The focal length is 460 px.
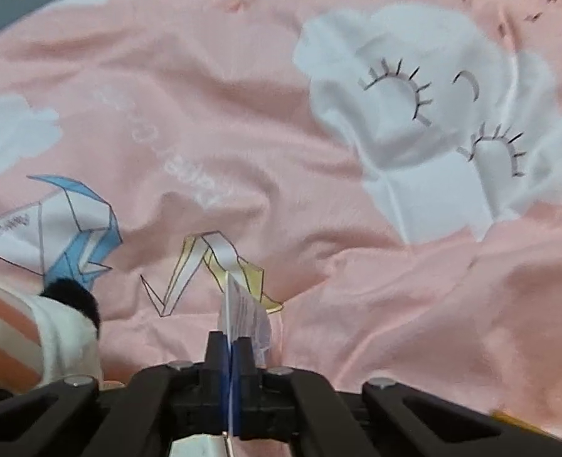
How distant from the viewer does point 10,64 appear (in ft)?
1.317

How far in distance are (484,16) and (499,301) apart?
229 mm

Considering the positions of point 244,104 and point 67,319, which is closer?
point 67,319

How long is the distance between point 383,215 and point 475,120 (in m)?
0.101

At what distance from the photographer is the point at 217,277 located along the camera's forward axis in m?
0.324

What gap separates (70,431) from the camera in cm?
7.0

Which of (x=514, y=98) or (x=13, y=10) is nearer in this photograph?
(x=514, y=98)

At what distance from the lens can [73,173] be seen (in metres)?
0.315

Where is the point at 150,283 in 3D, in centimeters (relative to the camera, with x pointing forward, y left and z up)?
(32.5, 9.2, -3.9)

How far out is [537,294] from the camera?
22.8 centimetres

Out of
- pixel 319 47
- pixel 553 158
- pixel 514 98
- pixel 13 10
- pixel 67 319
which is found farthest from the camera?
pixel 13 10

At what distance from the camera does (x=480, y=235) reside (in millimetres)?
292

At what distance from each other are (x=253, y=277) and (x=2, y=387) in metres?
0.196

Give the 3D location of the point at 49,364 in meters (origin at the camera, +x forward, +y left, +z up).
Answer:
(0.156, 0.086, -0.051)

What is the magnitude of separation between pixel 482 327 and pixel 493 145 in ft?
0.438

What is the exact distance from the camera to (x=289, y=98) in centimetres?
33.5

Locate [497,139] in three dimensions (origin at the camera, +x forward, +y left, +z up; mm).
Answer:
(301, -152, 62)

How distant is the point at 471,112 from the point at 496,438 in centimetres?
29.4

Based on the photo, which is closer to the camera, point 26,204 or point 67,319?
point 67,319

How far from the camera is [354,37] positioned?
0.336 m

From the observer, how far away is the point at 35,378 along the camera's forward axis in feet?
0.484

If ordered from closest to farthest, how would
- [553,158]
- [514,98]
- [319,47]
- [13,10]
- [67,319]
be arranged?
[67,319], [553,158], [514,98], [319,47], [13,10]

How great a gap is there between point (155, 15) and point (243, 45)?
0.129 metres
